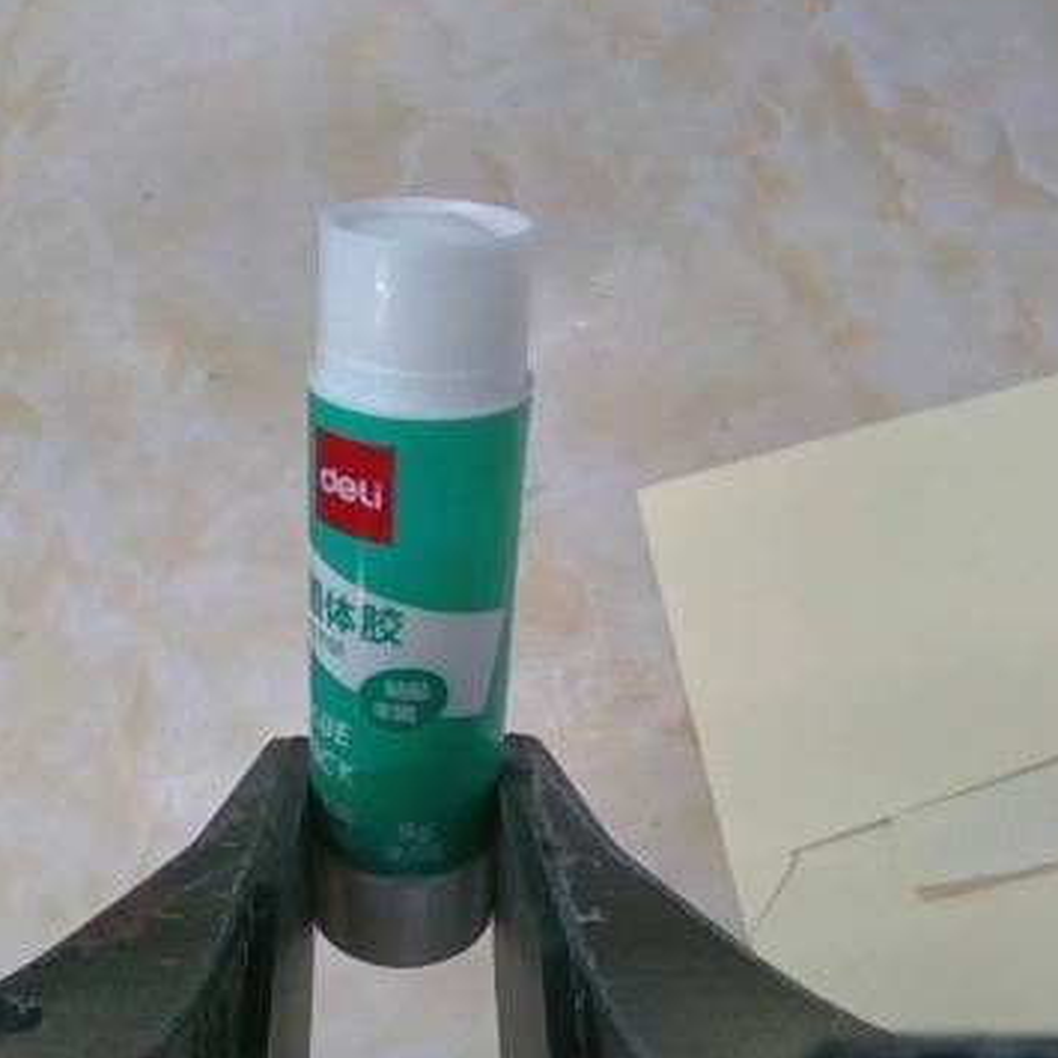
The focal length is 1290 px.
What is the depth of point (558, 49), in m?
0.350
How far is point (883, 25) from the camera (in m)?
0.330
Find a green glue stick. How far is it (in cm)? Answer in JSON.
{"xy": [415, 382], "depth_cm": 10.2}
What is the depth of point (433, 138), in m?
0.353
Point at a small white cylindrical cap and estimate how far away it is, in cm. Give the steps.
Location: (415, 254)
Endpoints: (420, 198), (420, 418)
Size in the image = 418 − 198 = 220 px
Physical size ≈ 1.8 cm
Distance from the camera = focal length × physical size ÷ size in the image = 1290 × 1.8 ÷ 220 = 10.6 cm
